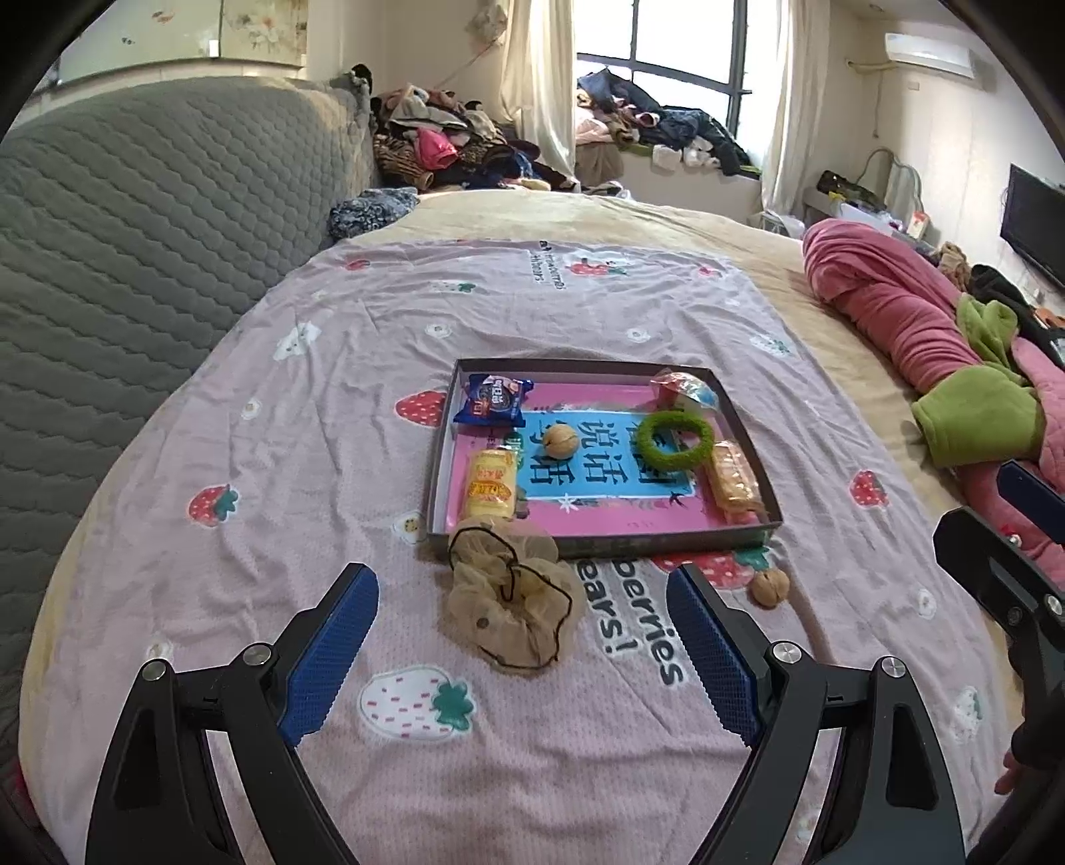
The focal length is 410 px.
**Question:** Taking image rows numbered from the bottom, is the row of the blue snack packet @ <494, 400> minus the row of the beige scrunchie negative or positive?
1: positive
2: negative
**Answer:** 1

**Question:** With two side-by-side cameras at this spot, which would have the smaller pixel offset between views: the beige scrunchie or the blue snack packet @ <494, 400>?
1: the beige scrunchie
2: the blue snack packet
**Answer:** 2

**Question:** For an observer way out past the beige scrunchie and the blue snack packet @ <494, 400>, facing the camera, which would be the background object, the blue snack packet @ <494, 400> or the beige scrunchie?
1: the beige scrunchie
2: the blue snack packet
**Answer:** 1

